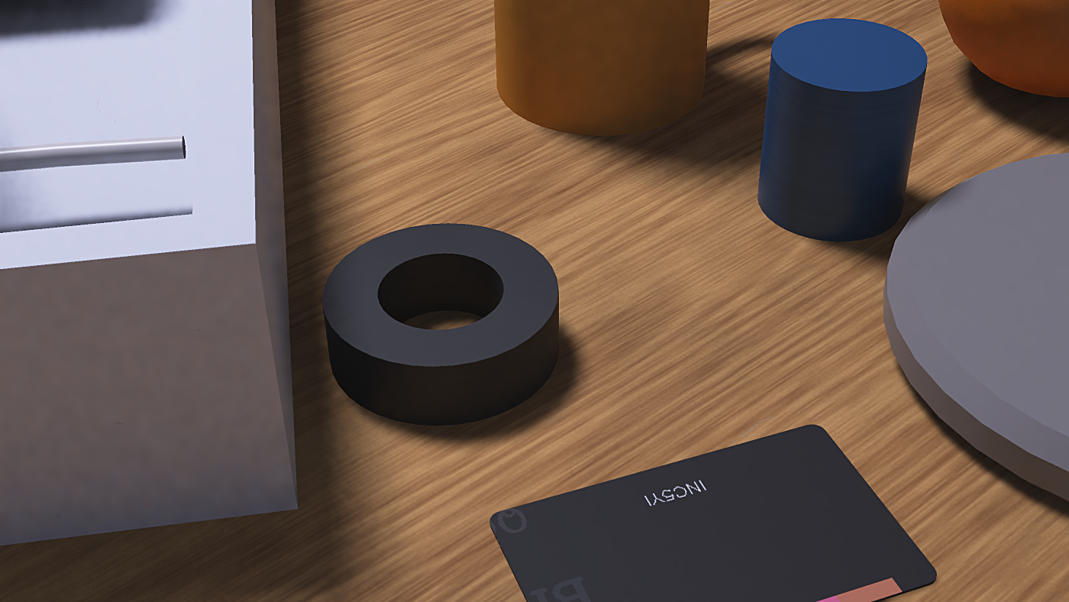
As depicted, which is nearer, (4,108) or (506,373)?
(506,373)

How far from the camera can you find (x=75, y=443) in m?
0.31

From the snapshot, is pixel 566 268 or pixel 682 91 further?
pixel 682 91

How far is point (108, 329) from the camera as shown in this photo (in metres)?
0.30

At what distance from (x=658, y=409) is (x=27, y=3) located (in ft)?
1.02

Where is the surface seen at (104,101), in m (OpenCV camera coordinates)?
(-0.141, -0.066, 0.481)

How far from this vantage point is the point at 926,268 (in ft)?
1.24

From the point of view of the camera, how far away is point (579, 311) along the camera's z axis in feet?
1.29

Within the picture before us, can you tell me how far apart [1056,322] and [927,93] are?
0.15m

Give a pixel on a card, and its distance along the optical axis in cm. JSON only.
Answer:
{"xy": [718, 532], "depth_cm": 32.8}

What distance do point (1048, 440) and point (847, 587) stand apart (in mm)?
58

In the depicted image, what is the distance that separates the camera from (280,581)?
0.32 metres

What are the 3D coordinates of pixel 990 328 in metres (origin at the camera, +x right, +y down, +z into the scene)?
(0.111, 0.007, 0.357)

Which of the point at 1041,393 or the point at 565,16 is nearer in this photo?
the point at 1041,393

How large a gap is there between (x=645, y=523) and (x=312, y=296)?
122 mm

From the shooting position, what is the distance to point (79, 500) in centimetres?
32.4

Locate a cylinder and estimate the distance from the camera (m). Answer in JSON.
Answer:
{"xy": [840, 127], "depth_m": 0.395}

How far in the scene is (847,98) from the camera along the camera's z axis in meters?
0.39

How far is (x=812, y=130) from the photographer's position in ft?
1.31
